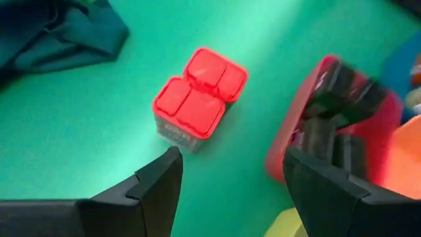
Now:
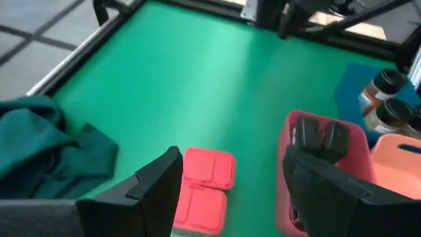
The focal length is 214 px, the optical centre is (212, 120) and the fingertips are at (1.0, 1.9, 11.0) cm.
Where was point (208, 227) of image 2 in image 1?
[196, 129]
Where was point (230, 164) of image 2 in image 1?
[241, 80]
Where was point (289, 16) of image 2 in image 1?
out of view
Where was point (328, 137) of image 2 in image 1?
[358, 94]
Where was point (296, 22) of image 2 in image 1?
out of view
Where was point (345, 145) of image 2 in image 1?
[372, 108]
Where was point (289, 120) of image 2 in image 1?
[322, 64]
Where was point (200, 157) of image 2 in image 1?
[210, 59]
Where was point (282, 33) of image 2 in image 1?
out of view
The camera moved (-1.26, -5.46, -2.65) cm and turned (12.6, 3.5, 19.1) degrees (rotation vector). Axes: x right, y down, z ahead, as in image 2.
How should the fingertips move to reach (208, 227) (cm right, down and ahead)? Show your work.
Same point in image 1: (196, 129)
Lens distortion: small
With the camera's turn undone = (196, 129) rotated by (-12.6, -3.5, -19.1) degrees = (194, 184)
Parallax in y = 184 − 227 = -43 px
Pixels from centre = 184 − 120 = 64 px
Depth = (focal length × move down − pixels from centre × move ahead) ÷ parallax = (214 × (-5.46) − 64 × (-2.65)) ÷ (-43) = (-1168.44 − (-169.6)) ÷ (-43) = -998.84 ÷ (-43) = 23.2 cm
Right of the camera ≈ -0.4 cm
Down from the camera ≈ 11.7 cm
Offset = (right, down, depth) − fingertips = (-0.4, 11.7, 23.2) − (1.0, 1.9, 11.0) = (-1.4, 9.8, 12.2) cm
Between the fingers? no
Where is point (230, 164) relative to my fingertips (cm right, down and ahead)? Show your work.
Same point in image 1: (241, 80)
Lens distortion: small
With the camera's turn undone = (241, 80) rotated by (-12.6, -3.5, -19.1) degrees = (221, 122)
Parallax in y = 122 − 164 = -42 px
Pixels from centre = 122 − 120 = 2 px
Depth = (focal length × move down − pixels from centre × move ahead) ÷ parallax = (214 × (-5.46) − 2 × (-2.65)) ÷ (-42) = (-1168.44 − (-5.3)) ÷ (-42) = -1163.14 ÷ (-42) = 27.7 cm
Right of the camera = (x − centre x) × depth ÷ focal length = (230 − 212) × 27.7 ÷ 214 = 2.3 cm
Down from the camera = (y − centre y) × depth ÷ focal length = (164 − 120) × 27.7 ÷ 214 = 5.7 cm
Offset = (right, down, depth) − fingertips = (2.3, 5.7, 27.7) − (1.0, 1.9, 11.0) = (1.3, 3.8, 16.7) cm
Between the fingers? no
